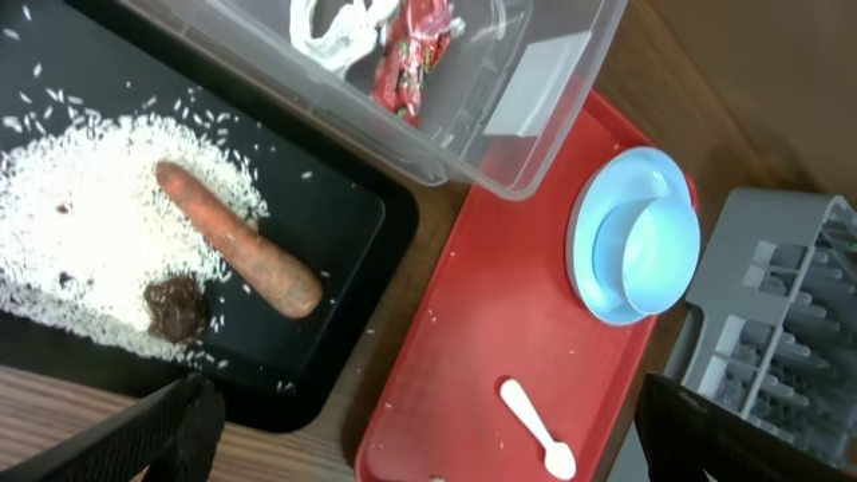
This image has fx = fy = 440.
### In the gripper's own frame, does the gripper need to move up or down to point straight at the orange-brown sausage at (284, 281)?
In the gripper's own frame, the vertical direction toward the orange-brown sausage at (284, 281) is down.

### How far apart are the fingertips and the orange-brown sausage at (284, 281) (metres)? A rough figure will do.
The fingertips are 0.20 metres from the orange-brown sausage at (284, 281).

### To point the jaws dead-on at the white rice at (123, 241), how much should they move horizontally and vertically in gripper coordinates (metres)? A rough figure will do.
The alignment correction needed for the white rice at (123, 241) in the gripper frame is 0.18 metres left and 0.04 metres down.

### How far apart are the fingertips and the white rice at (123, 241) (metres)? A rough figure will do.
The fingertips are 0.25 metres from the white rice at (123, 241).

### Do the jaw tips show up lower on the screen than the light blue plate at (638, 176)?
Yes.

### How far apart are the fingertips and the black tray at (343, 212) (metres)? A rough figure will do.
The fingertips are 0.24 metres from the black tray at (343, 212).

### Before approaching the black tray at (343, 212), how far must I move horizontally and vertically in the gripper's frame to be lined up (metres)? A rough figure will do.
The in-plane displacement from the gripper axis to the black tray at (343, 212) amounts to 0.06 metres left and 0.05 metres down.

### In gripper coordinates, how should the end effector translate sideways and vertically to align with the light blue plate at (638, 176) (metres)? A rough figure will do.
To center the light blue plate at (638, 176) on the tool axis, the gripper moves 0.22 metres right and 0.06 metres down.

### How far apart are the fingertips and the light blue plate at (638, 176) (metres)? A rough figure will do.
The fingertips are 0.43 metres from the light blue plate at (638, 176).

